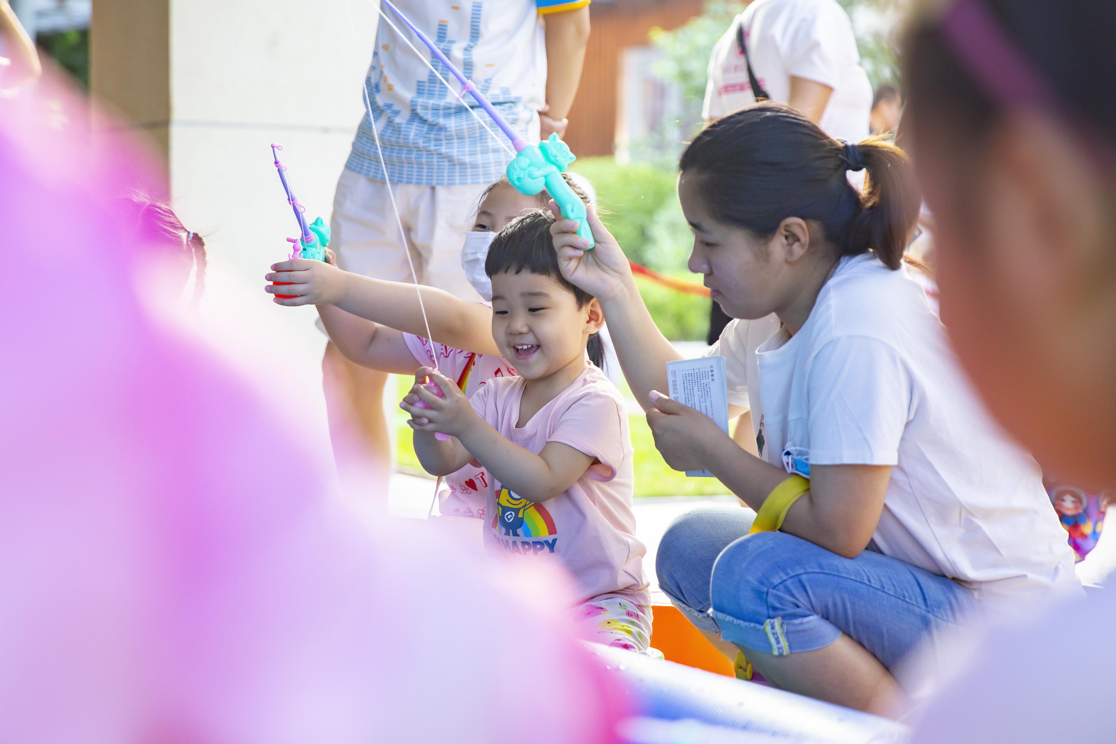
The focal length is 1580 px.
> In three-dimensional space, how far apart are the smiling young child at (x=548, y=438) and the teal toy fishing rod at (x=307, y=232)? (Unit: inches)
They're about 15.0 inches apart.
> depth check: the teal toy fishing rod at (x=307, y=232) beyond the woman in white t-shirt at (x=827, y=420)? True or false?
true
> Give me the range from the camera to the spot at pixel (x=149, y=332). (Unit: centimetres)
Maybe 99.9 centimetres.
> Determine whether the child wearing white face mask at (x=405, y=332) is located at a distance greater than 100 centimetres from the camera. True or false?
true
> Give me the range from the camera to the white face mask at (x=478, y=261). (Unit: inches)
The camera is 79.8 inches from the white face mask at (x=478, y=261).
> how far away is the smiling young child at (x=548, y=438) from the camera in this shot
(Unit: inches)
Approximately 73.7 inches.
